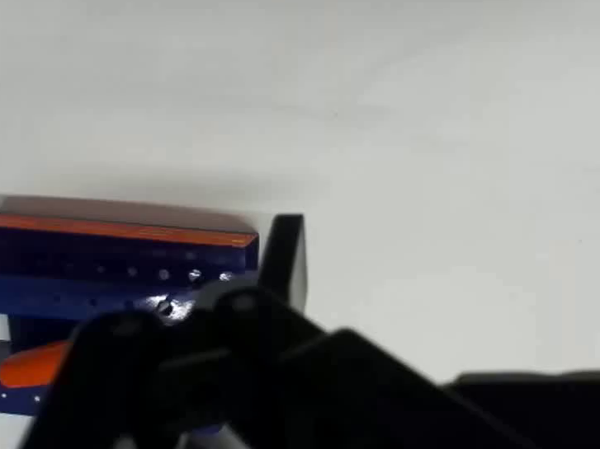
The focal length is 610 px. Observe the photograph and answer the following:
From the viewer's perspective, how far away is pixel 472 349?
0.381 m

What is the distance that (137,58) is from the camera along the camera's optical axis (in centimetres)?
38.2

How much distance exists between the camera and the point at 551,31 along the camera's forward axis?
328 mm

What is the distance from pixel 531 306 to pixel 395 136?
137 millimetres

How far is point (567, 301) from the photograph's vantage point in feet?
1.183

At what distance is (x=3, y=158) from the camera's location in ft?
1.347

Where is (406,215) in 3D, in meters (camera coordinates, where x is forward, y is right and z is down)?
(0.370, 0.066, -0.006)

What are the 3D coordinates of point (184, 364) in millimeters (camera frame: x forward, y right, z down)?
(104, -19, 23)

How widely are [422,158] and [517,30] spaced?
0.298ft

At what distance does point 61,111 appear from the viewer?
0.395 m

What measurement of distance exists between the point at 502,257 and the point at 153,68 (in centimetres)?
24.2

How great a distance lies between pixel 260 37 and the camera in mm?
364

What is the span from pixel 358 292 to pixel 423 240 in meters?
0.053

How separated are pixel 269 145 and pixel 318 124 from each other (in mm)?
33

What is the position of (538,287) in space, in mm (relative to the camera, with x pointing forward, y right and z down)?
(362, 149, 39)

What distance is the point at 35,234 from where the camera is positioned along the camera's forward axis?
1.258 ft

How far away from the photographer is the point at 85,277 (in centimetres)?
37.9

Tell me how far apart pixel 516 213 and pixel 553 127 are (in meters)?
0.056
